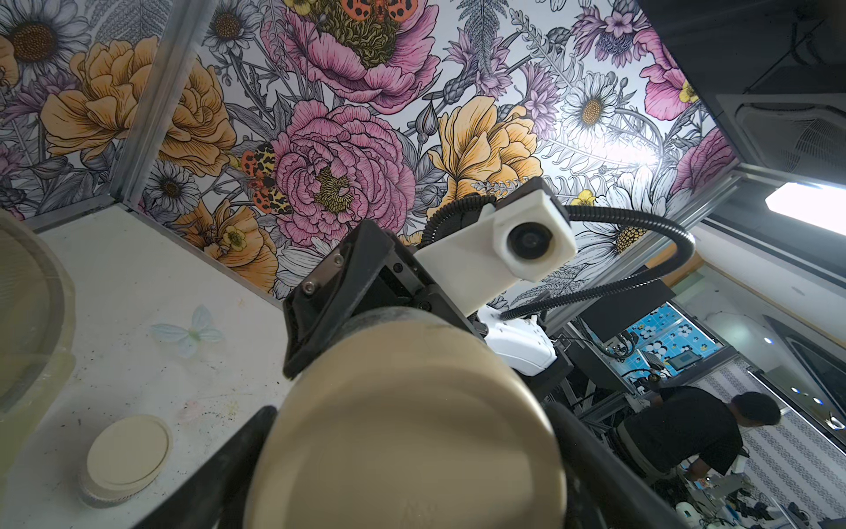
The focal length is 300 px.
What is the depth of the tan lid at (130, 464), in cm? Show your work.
Real size ≈ 7.7 cm
Edge pixels: (100, 434), (149, 483)
Size in pixels = √((149 − 100)² + (483 − 434)²) = 69 px
Depth = focal length × real size ÷ size in pixels = 300 × 7.7 ÷ 69 = 33.5 cm
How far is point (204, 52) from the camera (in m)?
0.58
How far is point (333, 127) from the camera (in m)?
0.63
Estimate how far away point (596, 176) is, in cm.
67.5
